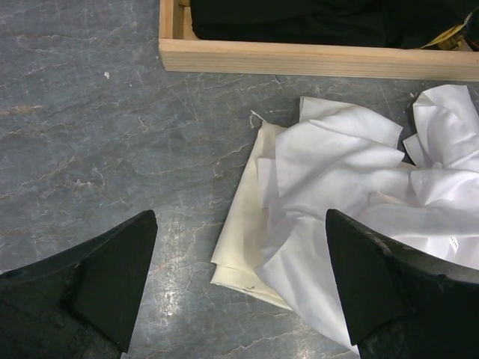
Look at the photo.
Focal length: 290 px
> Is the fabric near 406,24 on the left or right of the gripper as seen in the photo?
right
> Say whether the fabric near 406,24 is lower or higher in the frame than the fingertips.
higher
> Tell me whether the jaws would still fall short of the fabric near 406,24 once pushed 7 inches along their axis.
yep
